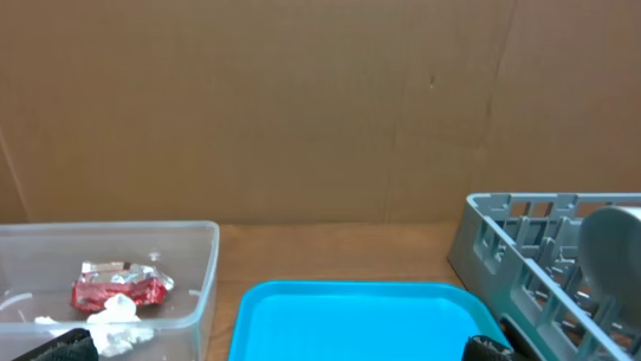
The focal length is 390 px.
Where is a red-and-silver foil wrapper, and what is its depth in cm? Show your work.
Pixel: (109, 278)
Endpoints: (72, 287), (173, 287)
Apparent size = 173 - 72 = 101 px
Actual size ≈ 11.8 cm
Depth = focal length * actual size / apparent size = 390 * 11.8 / 101 = 45.6 cm
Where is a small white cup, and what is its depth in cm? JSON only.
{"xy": [619, 229], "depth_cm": 34.6}
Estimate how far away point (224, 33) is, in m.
0.56
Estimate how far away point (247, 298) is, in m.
0.48
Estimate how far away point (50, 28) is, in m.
0.56
